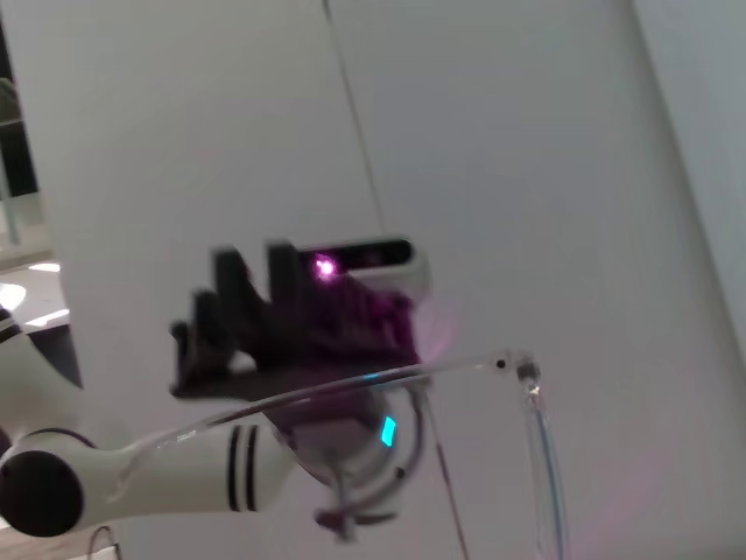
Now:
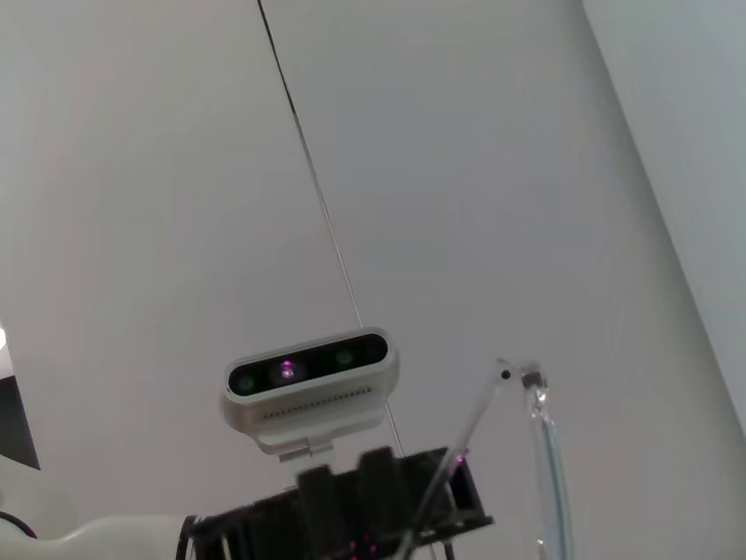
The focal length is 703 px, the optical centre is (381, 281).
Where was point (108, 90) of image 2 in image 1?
[172, 46]
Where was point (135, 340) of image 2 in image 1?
[184, 287]
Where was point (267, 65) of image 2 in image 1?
[325, 32]
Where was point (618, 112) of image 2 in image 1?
[663, 99]
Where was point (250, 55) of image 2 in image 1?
[309, 20]
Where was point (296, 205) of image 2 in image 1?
[344, 169]
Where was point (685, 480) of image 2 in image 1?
[701, 458]
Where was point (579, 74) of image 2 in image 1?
[628, 59]
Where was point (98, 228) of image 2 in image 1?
[155, 178]
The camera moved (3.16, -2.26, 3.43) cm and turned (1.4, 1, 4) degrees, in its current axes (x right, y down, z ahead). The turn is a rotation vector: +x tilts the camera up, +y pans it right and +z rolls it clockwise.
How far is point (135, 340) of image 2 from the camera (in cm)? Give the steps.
Same point in image 1: (184, 287)
Lens distortion: small
Corrected for the turn = (184, 287) rotated by (-1.4, -1, -4) degrees = (172, 318)
Disparity in x = 172 - 135 = 37 px
Pixels from centre = 172 - 381 = -209 px
Depth = (focal length * move right - pixels from centre * move ahead) / disparity = (703 * 3.16 - (-209) * 3.43) / 37 = (2221.48 - (-716.87)) / 37 = 2938.35 / 37 = 79.4 cm
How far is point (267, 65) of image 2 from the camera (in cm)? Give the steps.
Same point in image 1: (325, 32)
Lens distortion: small
Corrected for the turn = (325, 32) rotated by (-1.4, -1, -4) degrees = (297, 56)
Disparity in x = 297 - 267 = 30 px
Pixels from centre = 297 - 381 = -84 px
Depth = (focal length * move right - pixels from centre * move ahead) / disparity = (703 * 3.16 - (-84) * 3.43) / 30 = (2221.48 - (-288.12)) / 30 = 2509.6 / 30 = 83.7 cm
